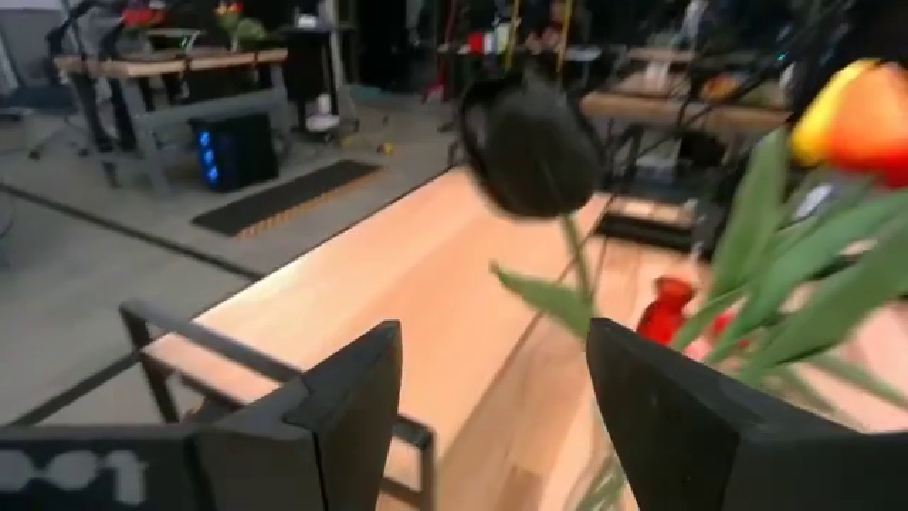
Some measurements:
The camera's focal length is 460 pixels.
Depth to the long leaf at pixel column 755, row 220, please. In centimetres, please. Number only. 22.0
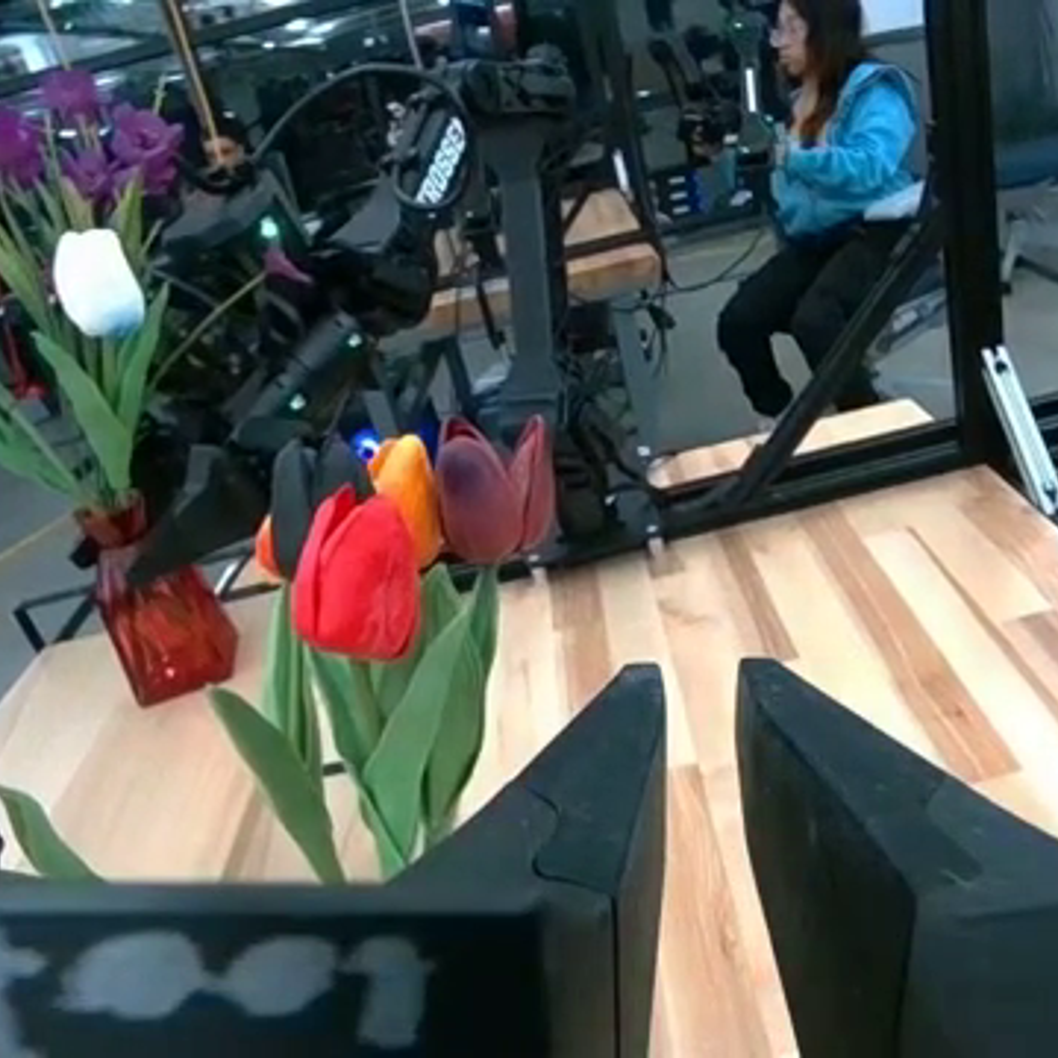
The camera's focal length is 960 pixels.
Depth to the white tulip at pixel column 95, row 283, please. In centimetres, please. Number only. 40.7
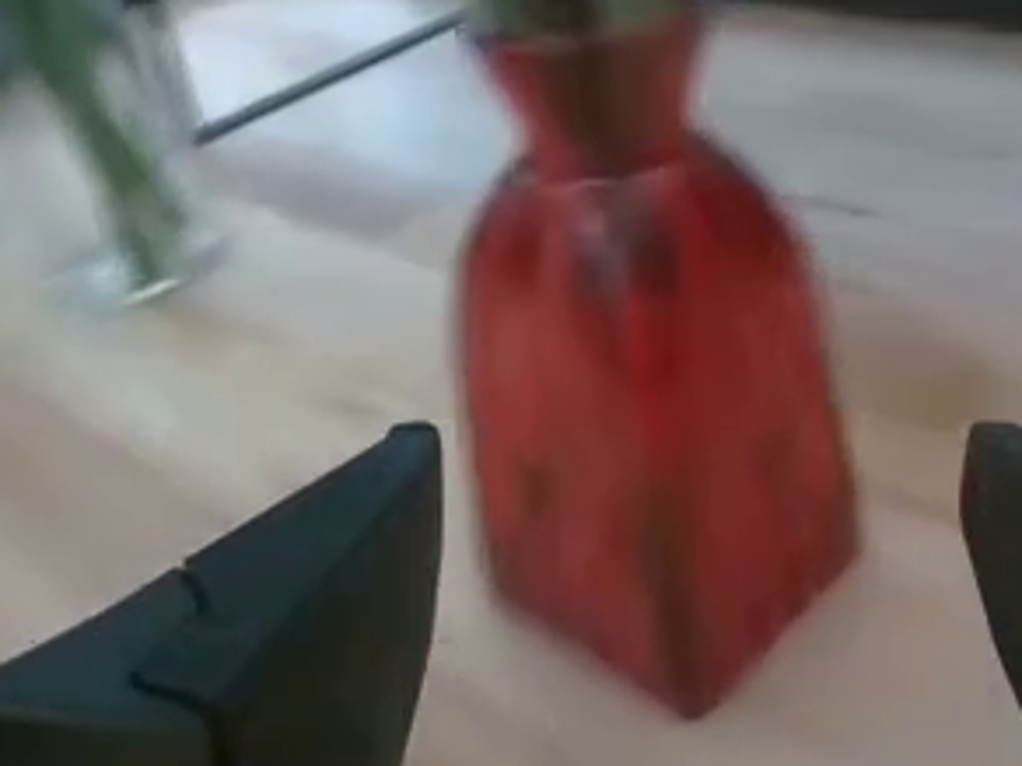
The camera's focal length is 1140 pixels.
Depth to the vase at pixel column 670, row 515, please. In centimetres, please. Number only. 16.8
